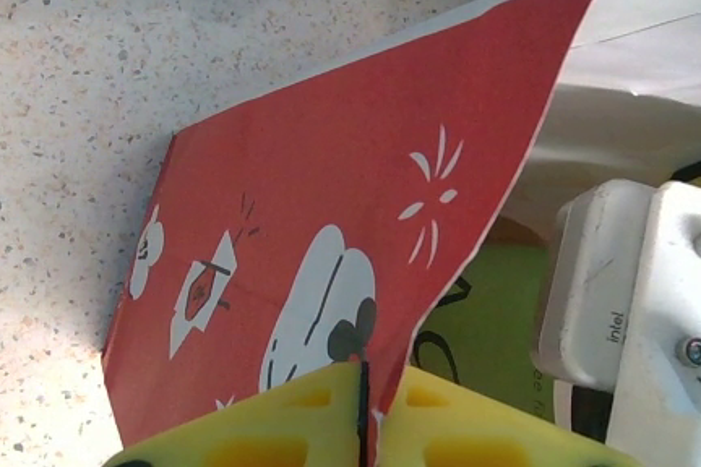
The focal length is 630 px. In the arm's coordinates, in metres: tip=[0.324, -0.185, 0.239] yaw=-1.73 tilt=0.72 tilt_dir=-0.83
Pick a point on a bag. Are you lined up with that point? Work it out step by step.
Bag: pixel (328, 214)
Where the gripper would land if it went straight down: (294, 355)
Error right in the picture ≈ 0.003 m
Error up in the picture ≈ 0.027 m
Picture right, in the arm's axes = (cos(yaw), sin(yaw)) = (cos(-1.73), sin(-1.73)) = (-0.159, -0.987)
Picture up, in the arm's axes = (-sin(yaw), cos(yaw)) = (0.987, -0.159)
Move = error right * picture right + error up * picture up = 0.003 * (-0.159, -0.987) + 0.027 * (0.987, -0.159) = (0.026, -0.007) m
Target = tip + move = (0.324, -0.185) + (0.026, -0.007) = (0.350, -0.192) m
Distance to move = sqrt(0.026^2 + (-0.007)^2) = 0.027 m
Lined up (within 0.02 m)? 0.027 >= 0.02, so no
